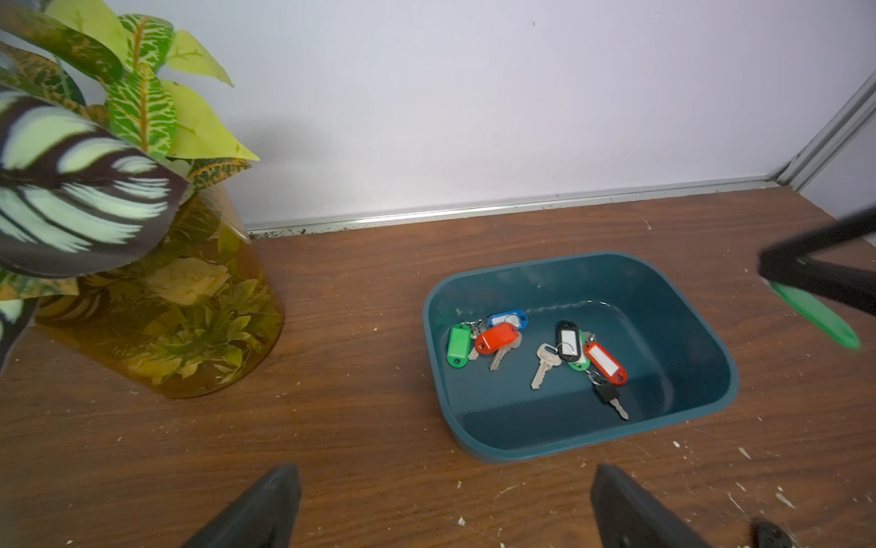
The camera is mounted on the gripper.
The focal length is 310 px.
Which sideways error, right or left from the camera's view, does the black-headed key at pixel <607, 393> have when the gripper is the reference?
Right
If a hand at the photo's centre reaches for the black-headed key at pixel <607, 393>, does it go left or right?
Right
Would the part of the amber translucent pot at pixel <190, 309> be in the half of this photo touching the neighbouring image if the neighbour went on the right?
No
